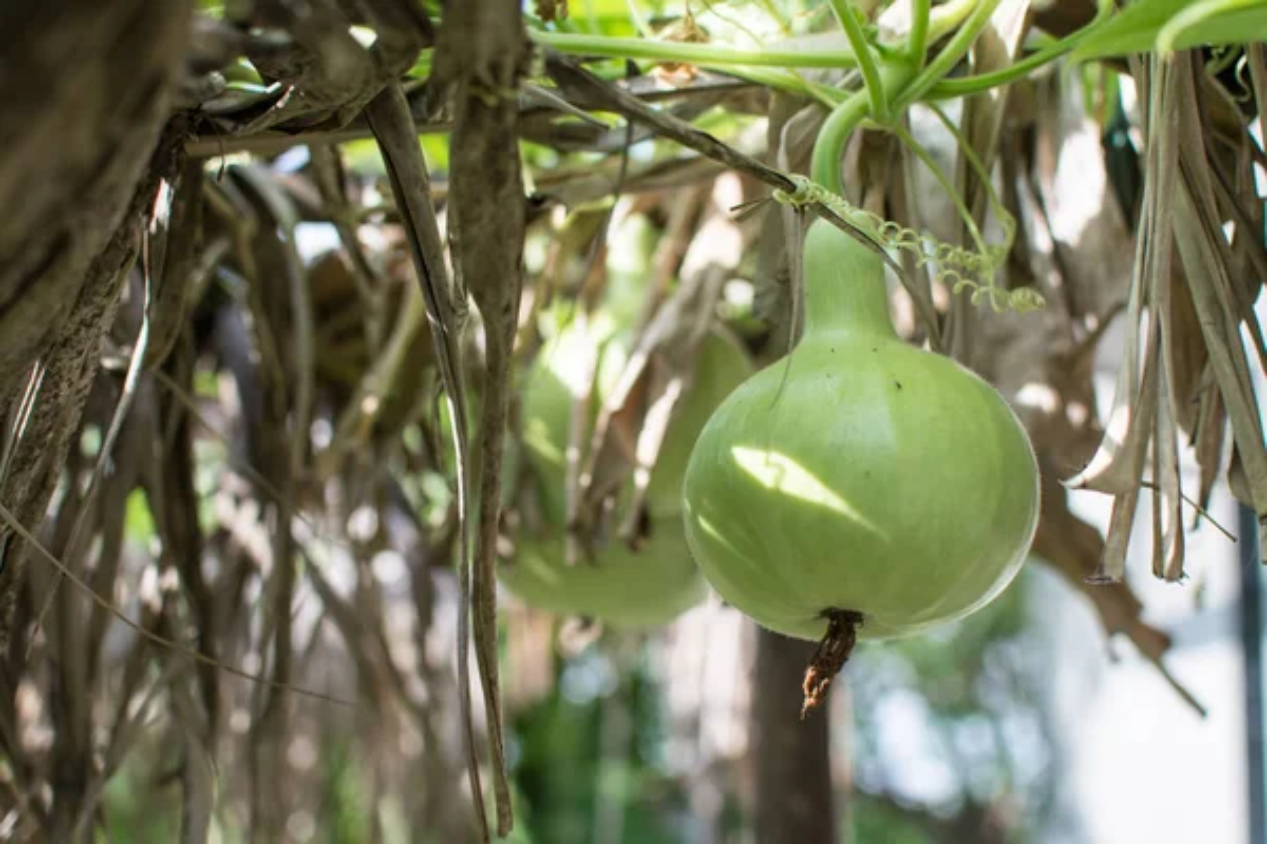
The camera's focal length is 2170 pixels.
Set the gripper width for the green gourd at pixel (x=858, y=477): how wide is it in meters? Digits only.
0.150
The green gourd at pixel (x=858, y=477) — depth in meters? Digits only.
0.914
